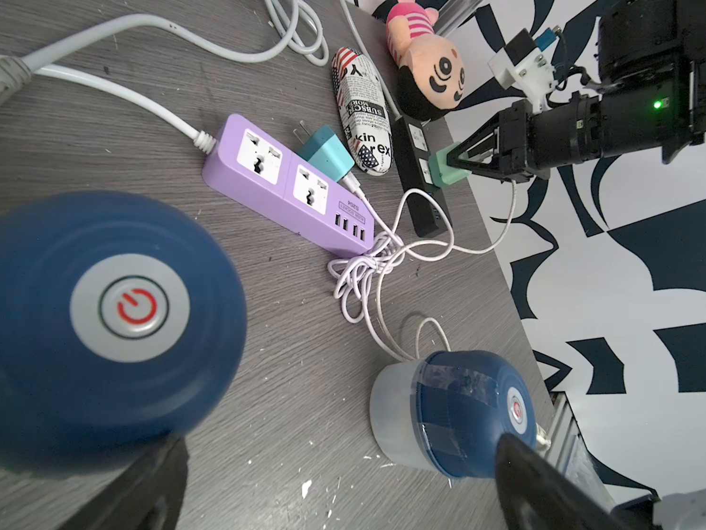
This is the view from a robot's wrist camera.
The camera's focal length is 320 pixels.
Input: After flipping this image so top swaps with bottom, is the red power button at (x=140, y=291) on the right or left?
Output: left
Input: Suppose I mirror this picture across its vertical axis. Would the red power button at (x=140, y=291) then appear on the left or right?
Output: right
Input: Is `depth(the purple power strip) - depth(the red power button at (x=140, y=291))` negative or positive?
Output: positive
Input: To make 'the purple power strip is ___ the camera than the red power button at (x=140, y=291)' false, which would you put in the blank, farther from or closer to?
Output: closer to
